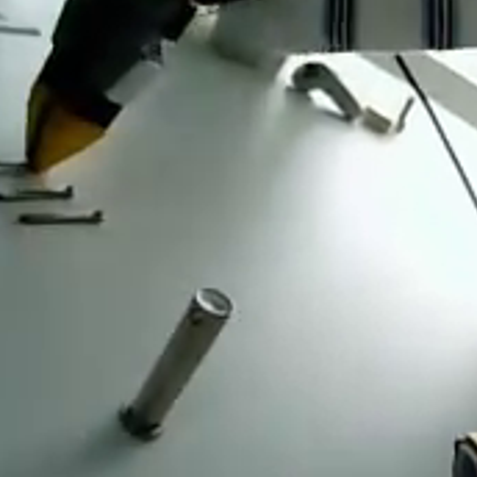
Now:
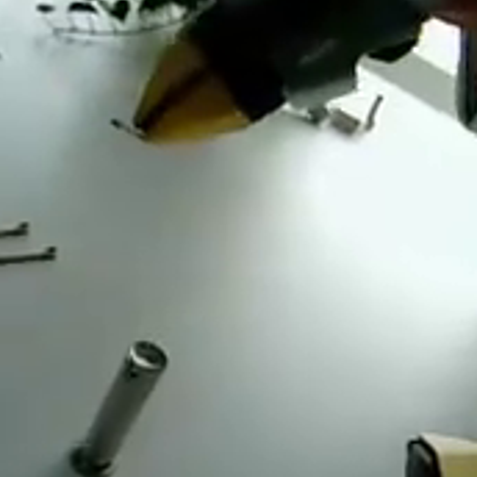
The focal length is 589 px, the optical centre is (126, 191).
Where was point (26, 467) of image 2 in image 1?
[71, 425]
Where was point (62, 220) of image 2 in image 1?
[109, 186]
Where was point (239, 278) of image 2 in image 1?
[281, 256]
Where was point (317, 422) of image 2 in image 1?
[361, 400]
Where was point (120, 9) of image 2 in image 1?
out of view
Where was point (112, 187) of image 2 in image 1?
[154, 160]
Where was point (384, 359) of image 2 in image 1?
[422, 344]
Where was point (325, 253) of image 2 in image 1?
[363, 241]
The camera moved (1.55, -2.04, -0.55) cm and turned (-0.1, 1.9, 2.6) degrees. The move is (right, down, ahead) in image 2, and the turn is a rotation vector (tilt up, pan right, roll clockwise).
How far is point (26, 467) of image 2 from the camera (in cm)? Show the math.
In image 1: (71, 425)
Lens distortion: too large to triangulate
Estimated depth ≈ 20.4 cm
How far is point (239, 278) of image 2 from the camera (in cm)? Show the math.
In image 1: (281, 256)
Lens distortion: small
Corrected for the turn = (281, 256) rotated by (0.1, -1.9, -2.6) degrees = (263, 248)
Disparity in y = 248 − 278 = -30 px
Pixels from centre = 248 − 191 = 57 px
Depth = (focal length × move down − pixels from centre × move ahead) ÷ disparity = (589 × (-2.04) − 57 × (-0.55)) ÷ (-30) = (-1201.56 − (-31.35)) ÷ (-30) = -1170.21 ÷ (-30) = 39.0 cm
